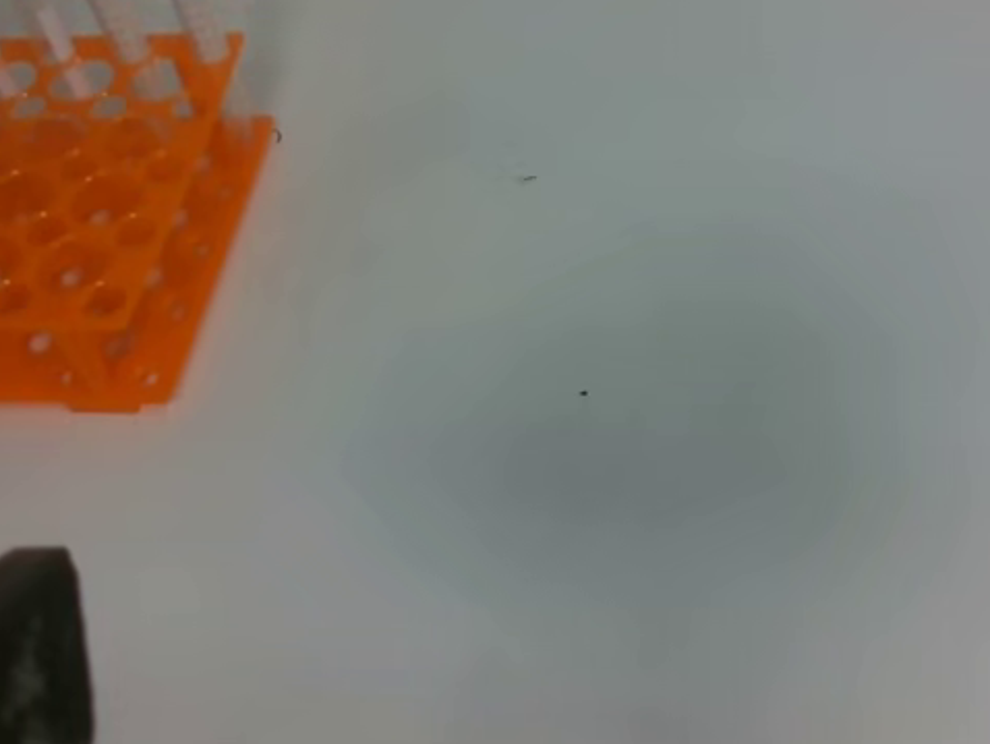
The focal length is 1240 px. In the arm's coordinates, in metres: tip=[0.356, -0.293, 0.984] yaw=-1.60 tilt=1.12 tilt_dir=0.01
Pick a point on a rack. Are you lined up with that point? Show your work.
Rack: at (30, 247)
Where the gripper would land if lowered vertically: below the picture
Offset right in the picture ≈ -0.204 m
Offset up in the picture ≈ 0.279 m
Picture right, in the arm's axes = (cos(yaw), sin(yaw)) = (cos(-1.60), sin(-1.60)) = (-0.029, -1.000)
Picture up, in the arm's axes = (-sin(yaw), cos(yaw)) = (1.000, -0.029)
Move = offset right · picture right + offset up · picture up = -0.204 · (-0.029, -1.000) + 0.279 · (1.000, -0.029) = (0.285, 0.196) m
Goal = tip + move = (0.356, -0.293) + (0.285, 0.196) = (0.641, -0.097) m
Length of the move = √(0.285² + 0.196²) = 0.346 m
Lined up (within 0.02 m)? 0.346 ≥ 0.02, so no
